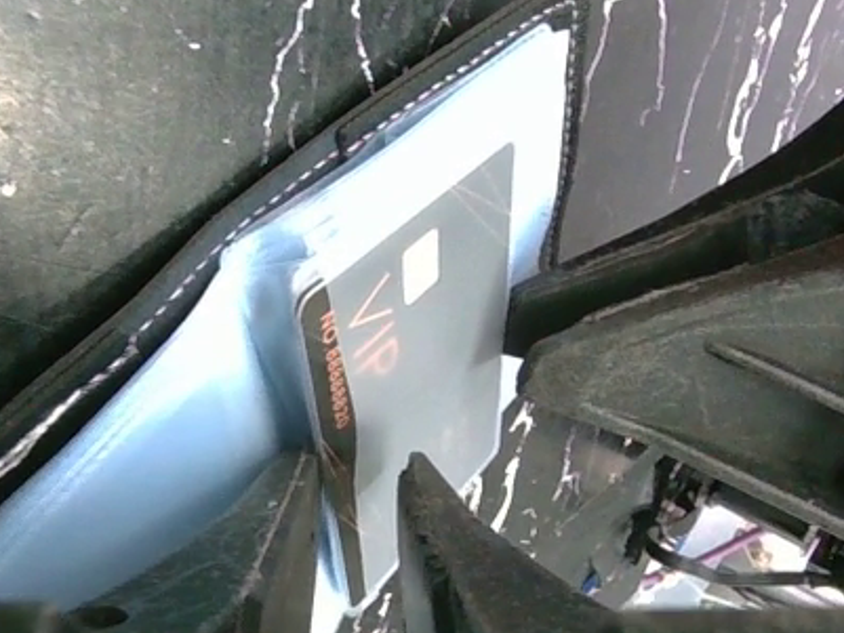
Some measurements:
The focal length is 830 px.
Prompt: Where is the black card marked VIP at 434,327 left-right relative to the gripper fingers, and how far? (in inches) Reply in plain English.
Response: I'd say 0.5 in to the right.

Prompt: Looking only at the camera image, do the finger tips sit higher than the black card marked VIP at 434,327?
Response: No.

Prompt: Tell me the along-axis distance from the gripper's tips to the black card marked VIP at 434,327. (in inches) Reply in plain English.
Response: 0.7 in.

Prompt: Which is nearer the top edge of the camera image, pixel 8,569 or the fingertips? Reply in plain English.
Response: The fingertips are closer to the top edge than pixel 8,569.

